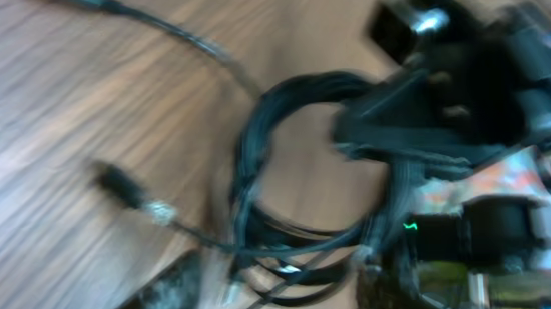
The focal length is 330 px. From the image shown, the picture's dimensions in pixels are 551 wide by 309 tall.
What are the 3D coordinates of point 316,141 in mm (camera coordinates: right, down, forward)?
(40, -13, 321)

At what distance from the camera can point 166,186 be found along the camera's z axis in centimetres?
18.0

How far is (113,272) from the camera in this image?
152 mm

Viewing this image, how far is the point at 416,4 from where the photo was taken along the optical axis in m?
0.204

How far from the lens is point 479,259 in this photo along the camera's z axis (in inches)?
14.20

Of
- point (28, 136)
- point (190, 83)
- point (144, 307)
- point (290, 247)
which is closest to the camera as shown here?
point (144, 307)

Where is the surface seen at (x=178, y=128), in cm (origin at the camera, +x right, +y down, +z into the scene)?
(-5.6, -1.5, 19.0)

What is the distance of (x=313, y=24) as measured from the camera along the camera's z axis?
0.343 m

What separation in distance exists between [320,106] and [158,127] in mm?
195

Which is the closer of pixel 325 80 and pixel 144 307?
pixel 144 307

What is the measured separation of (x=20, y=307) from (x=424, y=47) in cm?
24.8

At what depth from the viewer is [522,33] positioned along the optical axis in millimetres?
154

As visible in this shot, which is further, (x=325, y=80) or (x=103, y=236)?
(x=325, y=80)

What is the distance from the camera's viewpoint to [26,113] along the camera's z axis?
0.131 m

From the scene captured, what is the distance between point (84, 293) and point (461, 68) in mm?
211

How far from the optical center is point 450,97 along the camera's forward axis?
16.9cm

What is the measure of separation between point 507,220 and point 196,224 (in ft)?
1.154

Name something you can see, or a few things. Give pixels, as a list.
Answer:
- looped cables (291,161)
